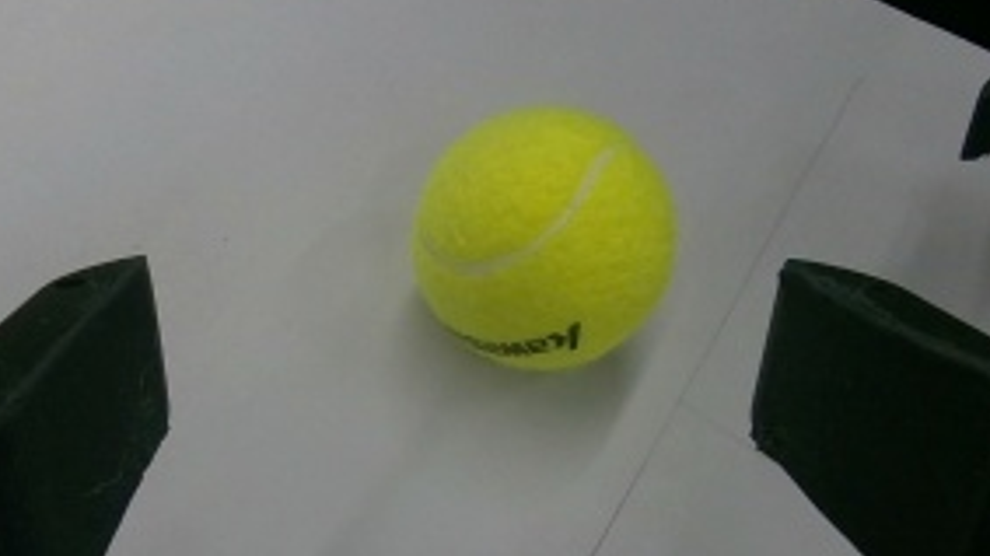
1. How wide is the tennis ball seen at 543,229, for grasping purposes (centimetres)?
6.2
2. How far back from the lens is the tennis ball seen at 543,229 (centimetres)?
16.8
